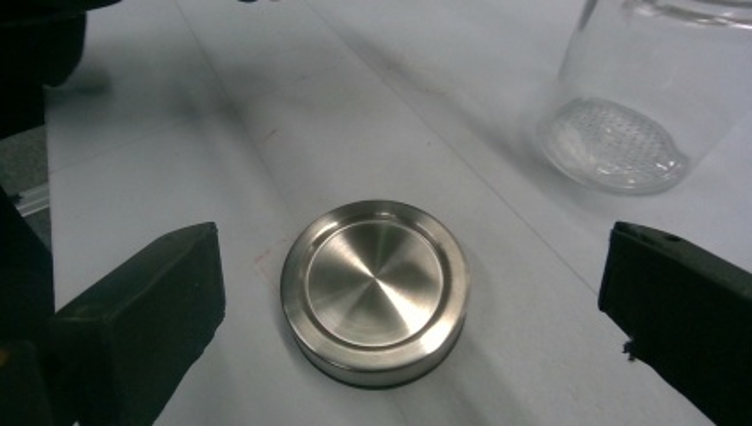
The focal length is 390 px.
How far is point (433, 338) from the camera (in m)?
0.13
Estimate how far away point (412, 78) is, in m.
0.25
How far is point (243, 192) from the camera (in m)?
0.20
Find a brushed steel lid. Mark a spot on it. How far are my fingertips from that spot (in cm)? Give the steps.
Where the fingertips would meet: at (405, 235), depth ≈ 11.2 cm
Brushed steel lid: at (376, 277), depth ≈ 14.6 cm
Forward = object depth - fingertip depth = 14.6 - 11.2 = 3.4 cm
Right of the fingertips ≈ -0.8 cm
Down from the fingertips ≈ 1.8 cm
Total distance = √(forward² + right² + down²) = √(3.4² + (-0.8)² + 1.8²) = 3.9 cm
